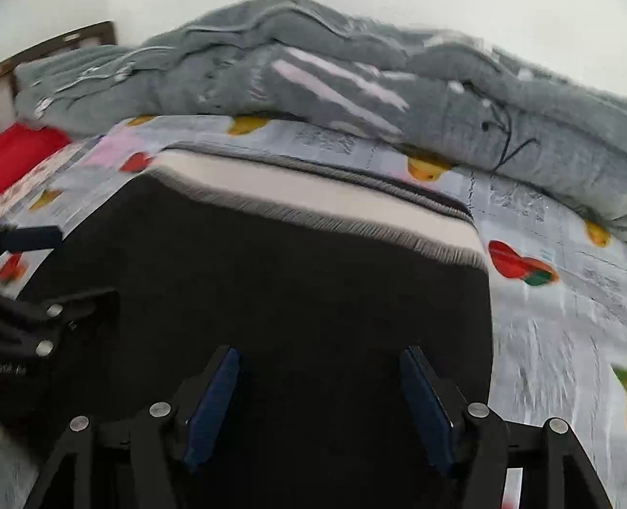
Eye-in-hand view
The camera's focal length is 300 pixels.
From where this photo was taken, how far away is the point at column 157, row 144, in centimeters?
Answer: Depth: 39 centimeters.
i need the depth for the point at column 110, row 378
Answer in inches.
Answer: Maybe 4 inches.
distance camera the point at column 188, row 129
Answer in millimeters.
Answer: Maybe 396 millimeters.
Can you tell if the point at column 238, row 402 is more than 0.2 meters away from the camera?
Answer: No
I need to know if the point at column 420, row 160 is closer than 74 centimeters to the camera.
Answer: Yes
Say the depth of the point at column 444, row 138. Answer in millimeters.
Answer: That's 284 millimeters.
